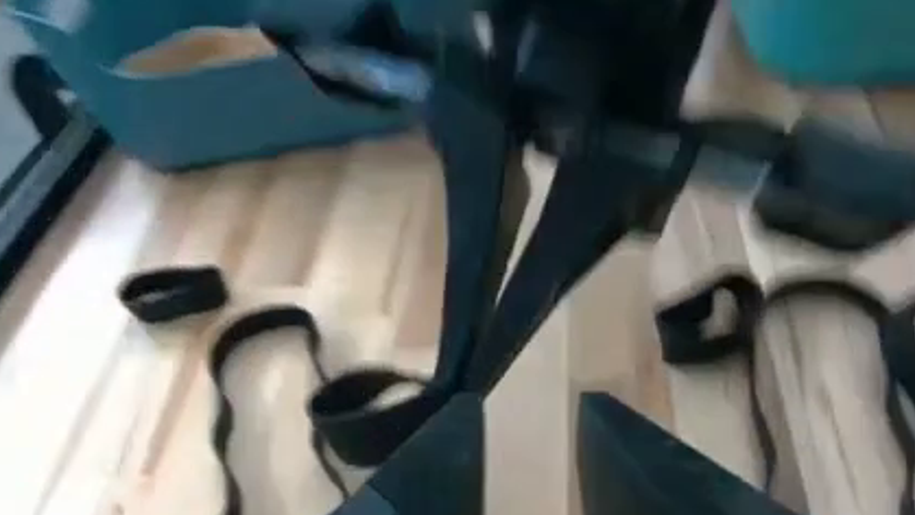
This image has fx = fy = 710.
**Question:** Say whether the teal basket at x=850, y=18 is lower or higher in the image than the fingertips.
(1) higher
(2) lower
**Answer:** (1)

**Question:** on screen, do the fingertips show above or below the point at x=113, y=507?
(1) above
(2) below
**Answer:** (1)

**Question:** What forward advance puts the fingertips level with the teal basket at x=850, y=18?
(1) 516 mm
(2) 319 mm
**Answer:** (2)

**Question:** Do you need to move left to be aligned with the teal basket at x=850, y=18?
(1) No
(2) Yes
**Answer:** (1)

